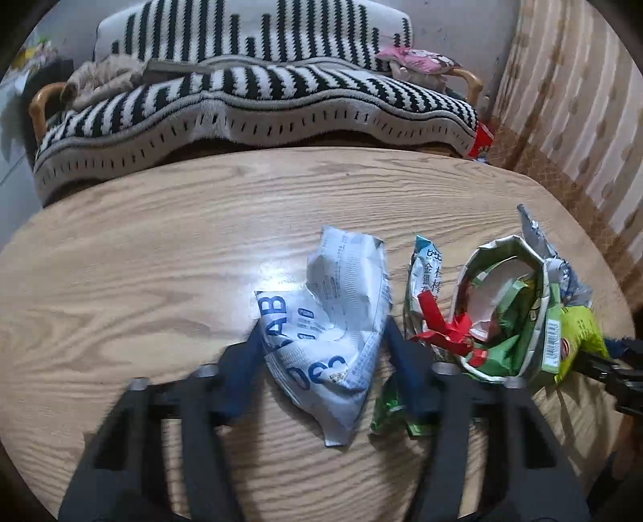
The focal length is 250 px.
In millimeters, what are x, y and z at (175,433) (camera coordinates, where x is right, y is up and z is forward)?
(-76, -90, 87)

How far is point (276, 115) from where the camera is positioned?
540 millimetres

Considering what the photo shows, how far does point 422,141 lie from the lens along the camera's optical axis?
75.1cm

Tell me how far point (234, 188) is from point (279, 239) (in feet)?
0.263

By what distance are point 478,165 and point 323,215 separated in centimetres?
36.6

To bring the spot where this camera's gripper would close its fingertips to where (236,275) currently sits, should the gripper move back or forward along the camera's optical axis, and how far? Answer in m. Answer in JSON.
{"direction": "forward", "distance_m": 0.026}

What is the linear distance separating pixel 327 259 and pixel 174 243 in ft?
0.413

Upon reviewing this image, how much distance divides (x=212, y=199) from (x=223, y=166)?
6.1cm

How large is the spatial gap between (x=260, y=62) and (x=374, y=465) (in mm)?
1144

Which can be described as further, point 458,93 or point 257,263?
point 458,93

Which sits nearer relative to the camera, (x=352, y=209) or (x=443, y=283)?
(x=443, y=283)

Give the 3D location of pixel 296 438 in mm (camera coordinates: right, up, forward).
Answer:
(-13, -89, 99)

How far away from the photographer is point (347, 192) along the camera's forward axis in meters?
0.234

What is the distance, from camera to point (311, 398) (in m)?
0.095

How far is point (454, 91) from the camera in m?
0.849

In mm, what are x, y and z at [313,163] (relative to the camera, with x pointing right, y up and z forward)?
(-10, 108, 263)

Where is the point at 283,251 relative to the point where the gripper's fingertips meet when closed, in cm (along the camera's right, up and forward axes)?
(-2.8, 4.1, 4.4)

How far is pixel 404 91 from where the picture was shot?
0.643 m

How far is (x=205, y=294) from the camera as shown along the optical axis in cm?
14.4

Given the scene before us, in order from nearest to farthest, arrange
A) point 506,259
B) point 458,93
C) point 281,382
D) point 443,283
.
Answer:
point 281,382 < point 506,259 < point 443,283 < point 458,93

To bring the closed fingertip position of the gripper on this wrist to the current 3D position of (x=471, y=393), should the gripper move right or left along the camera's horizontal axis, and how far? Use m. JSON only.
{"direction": "right", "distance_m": 0.047}

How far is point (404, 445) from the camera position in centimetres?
9.9

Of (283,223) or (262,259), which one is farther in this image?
(283,223)

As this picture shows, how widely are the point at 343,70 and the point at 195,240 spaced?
85.5 centimetres

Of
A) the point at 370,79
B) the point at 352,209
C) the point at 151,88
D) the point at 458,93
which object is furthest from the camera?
the point at 458,93

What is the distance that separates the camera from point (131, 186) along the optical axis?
0.205 m

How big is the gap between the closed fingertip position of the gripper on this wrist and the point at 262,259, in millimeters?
66
